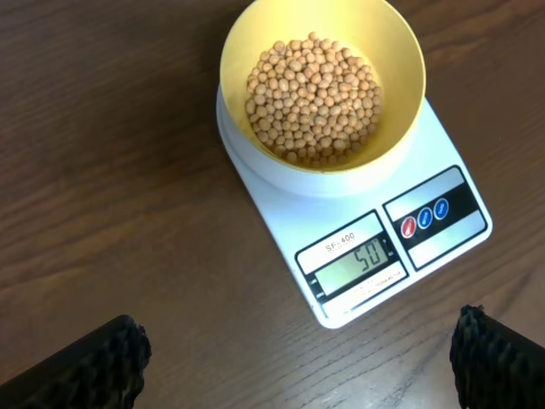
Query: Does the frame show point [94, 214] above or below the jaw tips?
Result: In the frame, point [94, 214] is above the jaw tips.
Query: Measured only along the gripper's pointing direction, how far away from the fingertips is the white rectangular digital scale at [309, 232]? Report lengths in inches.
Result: The white rectangular digital scale at [309, 232]: 6.0 in.
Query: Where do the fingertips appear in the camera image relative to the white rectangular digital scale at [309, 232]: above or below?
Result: In the camera image, the fingertips are below the white rectangular digital scale at [309, 232].
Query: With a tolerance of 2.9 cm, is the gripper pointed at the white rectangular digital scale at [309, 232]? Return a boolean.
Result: false
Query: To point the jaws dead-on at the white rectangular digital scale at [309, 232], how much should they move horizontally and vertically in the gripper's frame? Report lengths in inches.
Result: The gripper should go 0.3 in right and 2.3 in down.
